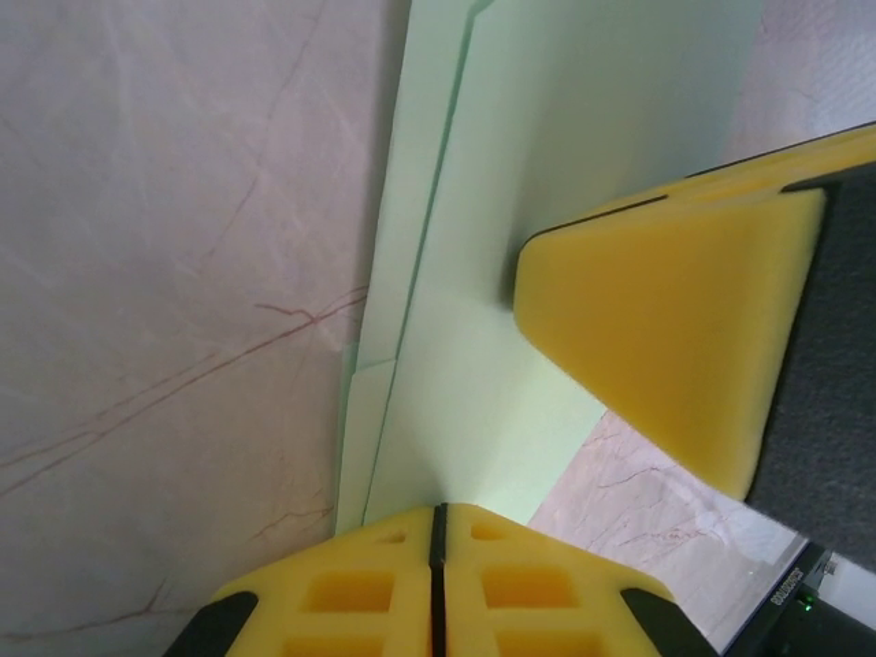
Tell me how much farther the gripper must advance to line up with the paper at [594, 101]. 0.025 metres
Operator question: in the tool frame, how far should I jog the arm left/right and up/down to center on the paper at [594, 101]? right 0.026 metres, then up 0.068 metres
